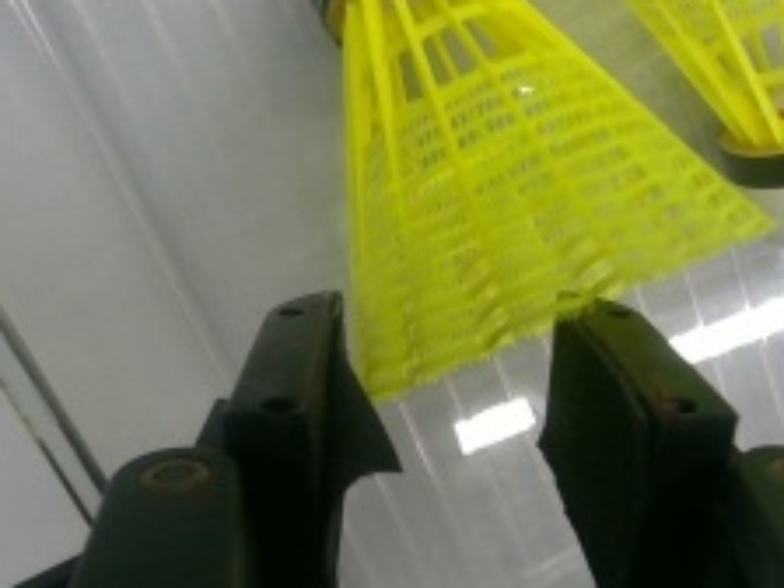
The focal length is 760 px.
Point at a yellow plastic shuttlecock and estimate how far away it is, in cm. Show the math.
Pixel: (537, 201)
Edge pixels: (347, 193), (691, 152)
Size in pixels = √((691 − 347)² + (193 − 152)²) = 346 px
Actual size ≈ 5.1 cm
Distance from the camera = focal length × actual size ÷ size in pixels = 760 × 5.1 ÷ 346 = 11.2 cm
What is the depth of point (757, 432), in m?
0.165
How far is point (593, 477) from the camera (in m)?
0.098
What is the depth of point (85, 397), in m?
0.145
